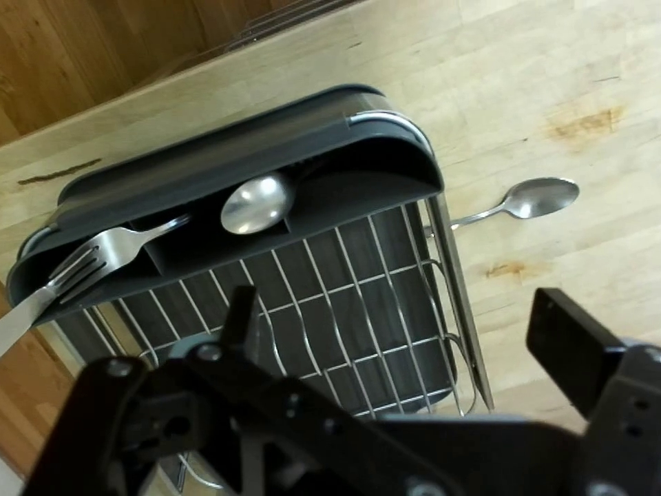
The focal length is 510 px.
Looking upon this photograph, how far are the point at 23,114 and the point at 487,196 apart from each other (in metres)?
1.264

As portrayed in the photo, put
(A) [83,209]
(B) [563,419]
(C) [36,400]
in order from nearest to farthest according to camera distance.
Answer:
(A) [83,209] < (B) [563,419] < (C) [36,400]

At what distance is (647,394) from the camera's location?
0.321 feet

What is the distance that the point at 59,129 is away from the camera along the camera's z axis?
425mm

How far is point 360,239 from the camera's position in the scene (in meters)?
0.457

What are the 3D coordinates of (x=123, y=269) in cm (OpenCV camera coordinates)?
(-15.1, 1.5, 35.8)

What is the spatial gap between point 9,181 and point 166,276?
0.223 metres

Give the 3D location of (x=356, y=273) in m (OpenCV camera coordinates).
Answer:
(0.024, 0.024, 0.475)

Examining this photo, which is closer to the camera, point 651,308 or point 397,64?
point 397,64

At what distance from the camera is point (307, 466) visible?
7.9 centimetres

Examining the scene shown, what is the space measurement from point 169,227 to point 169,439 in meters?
0.243

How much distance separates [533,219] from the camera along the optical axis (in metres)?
0.528

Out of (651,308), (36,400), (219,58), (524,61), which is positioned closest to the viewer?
(219,58)

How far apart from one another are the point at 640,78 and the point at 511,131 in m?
0.117

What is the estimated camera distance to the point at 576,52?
451 millimetres

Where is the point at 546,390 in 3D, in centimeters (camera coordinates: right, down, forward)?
(26.1, 17.4, 63.3)

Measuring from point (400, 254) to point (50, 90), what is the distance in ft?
3.879

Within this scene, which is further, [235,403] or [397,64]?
[397,64]

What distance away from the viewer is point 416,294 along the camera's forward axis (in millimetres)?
493

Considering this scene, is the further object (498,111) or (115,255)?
(498,111)

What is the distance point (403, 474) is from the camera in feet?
0.238

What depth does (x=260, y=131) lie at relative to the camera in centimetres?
37.2
